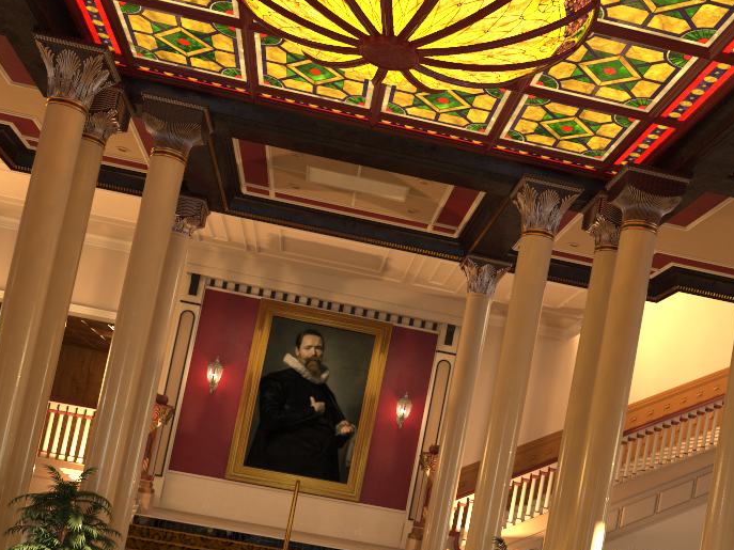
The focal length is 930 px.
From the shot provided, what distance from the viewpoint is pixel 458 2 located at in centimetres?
681

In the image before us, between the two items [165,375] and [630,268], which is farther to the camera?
[165,375]

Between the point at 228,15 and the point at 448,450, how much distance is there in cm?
647

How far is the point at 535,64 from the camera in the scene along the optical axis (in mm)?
7692

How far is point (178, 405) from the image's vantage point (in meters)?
17.2

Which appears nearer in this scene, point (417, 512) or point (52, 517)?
point (52, 517)

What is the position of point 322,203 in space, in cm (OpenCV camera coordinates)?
(-63, -95, 1326)

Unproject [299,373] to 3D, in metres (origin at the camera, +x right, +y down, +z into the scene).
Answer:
(-1.25, 1.85, 17.55)

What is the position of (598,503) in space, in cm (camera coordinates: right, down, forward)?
(224, 215, 854)

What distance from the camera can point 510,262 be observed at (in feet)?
42.8

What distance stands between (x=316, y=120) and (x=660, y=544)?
8510 mm

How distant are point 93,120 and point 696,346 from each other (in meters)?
13.1

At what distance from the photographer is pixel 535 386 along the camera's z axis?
59.3ft

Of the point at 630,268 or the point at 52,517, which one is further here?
the point at 630,268

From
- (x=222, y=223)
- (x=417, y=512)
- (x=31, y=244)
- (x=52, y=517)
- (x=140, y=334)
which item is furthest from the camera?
(x=222, y=223)

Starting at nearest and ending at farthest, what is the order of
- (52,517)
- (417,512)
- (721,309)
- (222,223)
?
(52,517)
(417,512)
(222,223)
(721,309)

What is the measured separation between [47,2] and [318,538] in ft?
30.8

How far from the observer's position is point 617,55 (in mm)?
7954

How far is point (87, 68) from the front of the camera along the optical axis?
9.06m

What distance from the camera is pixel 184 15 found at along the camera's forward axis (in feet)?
28.6

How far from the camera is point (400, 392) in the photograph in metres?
17.6

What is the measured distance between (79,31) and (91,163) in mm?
1220

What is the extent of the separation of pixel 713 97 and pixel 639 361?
10910mm
